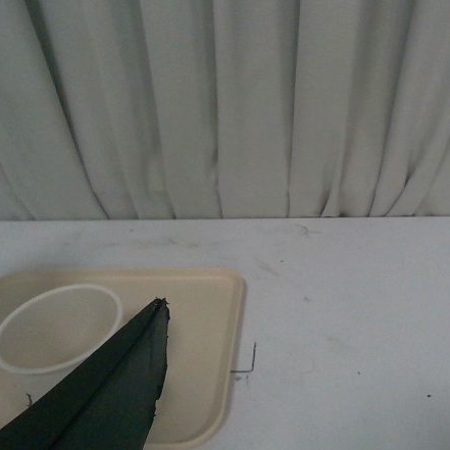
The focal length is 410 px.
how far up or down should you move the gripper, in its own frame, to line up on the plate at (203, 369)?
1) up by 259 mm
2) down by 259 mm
2) down by 259 mm
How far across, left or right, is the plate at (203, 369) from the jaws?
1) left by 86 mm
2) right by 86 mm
1) left by 86 mm
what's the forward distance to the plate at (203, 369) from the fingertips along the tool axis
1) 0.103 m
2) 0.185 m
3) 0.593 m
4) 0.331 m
2) 0.185 m
